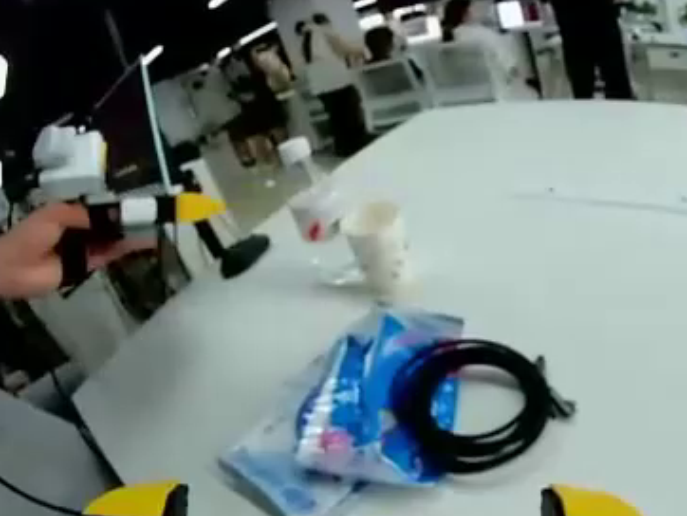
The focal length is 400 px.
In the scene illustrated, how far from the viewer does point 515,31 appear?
273.2cm

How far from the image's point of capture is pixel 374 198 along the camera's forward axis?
0.68 m

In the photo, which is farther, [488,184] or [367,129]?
[367,129]

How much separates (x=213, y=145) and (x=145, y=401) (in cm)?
452.0

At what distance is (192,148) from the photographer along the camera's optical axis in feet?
15.60

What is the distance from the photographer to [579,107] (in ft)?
2.69

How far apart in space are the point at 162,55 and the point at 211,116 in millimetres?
1202

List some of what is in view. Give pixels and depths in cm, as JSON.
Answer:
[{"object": "cup", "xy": [380, 245], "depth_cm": 40.3}, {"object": "blue plastic packet", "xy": [329, 418], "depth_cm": 28.2}, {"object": "bottle", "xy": [315, 224], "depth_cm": 44.3}]

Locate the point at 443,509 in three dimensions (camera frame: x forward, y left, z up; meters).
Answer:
(0.213, -0.063, -0.158)

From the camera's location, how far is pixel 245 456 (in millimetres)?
282

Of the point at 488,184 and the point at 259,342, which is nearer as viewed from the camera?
the point at 259,342

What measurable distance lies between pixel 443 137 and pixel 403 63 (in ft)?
6.20

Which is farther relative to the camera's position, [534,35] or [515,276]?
[534,35]

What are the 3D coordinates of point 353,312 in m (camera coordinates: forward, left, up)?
(0.428, -0.011, -0.058)

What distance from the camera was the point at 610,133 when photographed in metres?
0.63

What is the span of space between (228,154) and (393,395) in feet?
14.96

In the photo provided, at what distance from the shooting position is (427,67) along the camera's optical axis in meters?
2.34

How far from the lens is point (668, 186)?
0.42 metres
